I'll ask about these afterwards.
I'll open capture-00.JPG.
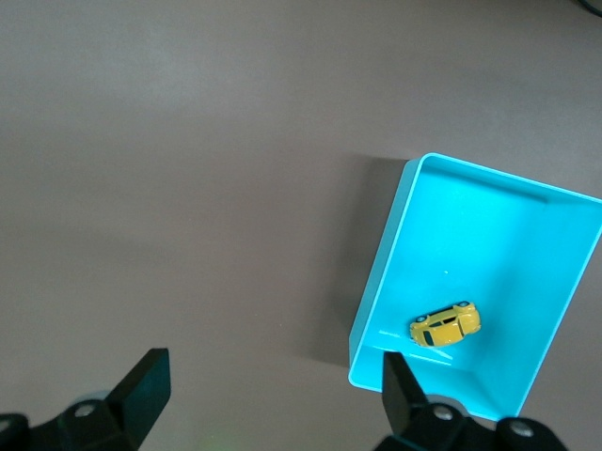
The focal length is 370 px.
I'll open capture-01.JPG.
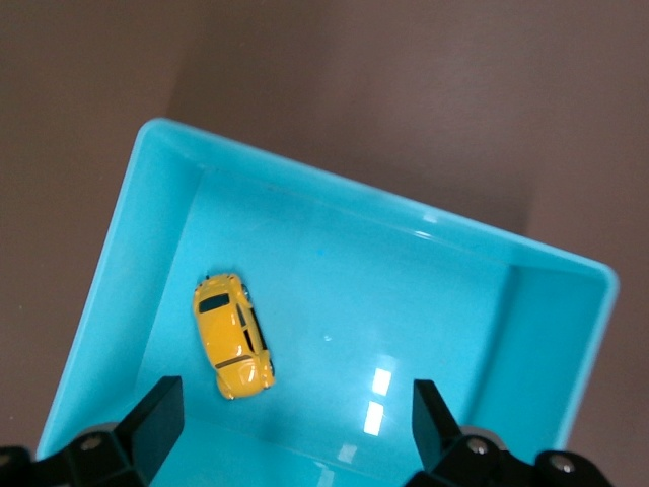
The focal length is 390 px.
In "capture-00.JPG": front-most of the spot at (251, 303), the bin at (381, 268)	the bin at (381, 268)
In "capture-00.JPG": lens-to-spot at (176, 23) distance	49.1 cm
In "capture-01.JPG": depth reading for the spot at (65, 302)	34.6 cm
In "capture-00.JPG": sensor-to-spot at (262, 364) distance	59.2 cm
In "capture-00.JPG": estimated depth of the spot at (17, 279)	57.1 cm
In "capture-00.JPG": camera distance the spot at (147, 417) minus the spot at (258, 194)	-40.8 cm
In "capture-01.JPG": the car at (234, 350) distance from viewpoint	31.3 cm
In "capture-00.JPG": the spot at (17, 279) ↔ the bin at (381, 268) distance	56.4 cm
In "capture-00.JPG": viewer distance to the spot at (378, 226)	54.1 cm
